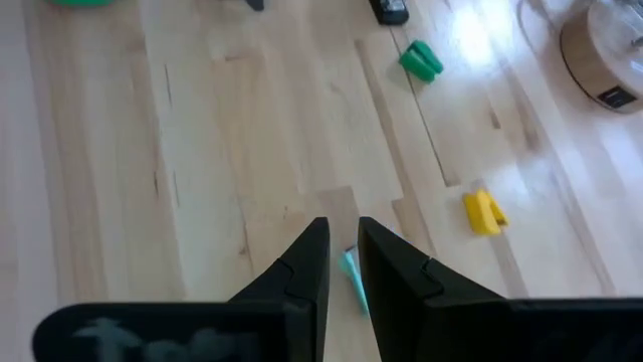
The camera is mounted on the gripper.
Q1. Not the pixel distance, the real one: how far is the spot at x=371, y=259 from the spot at x=232, y=156?
A1. 17.9 cm

Q2. Work out which of the spot at x=327, y=30 and the spot at x=371, y=259 is closer to the camera.
A2. the spot at x=371, y=259

Q3. Estimate the distance between the camera and the spot at x=331, y=97.
A3. 28.2 cm

Q4. What's the depth to the spot at x=38, y=44?
A4. 23.1 cm

Q5. How far away does the spot at x=88, y=40 sit from the point where this was shot?
A5. 24.1 cm

Q6. Please tell me the depth of the spot at x=232, y=156 as seen from the camera.
A6. 24.6 cm

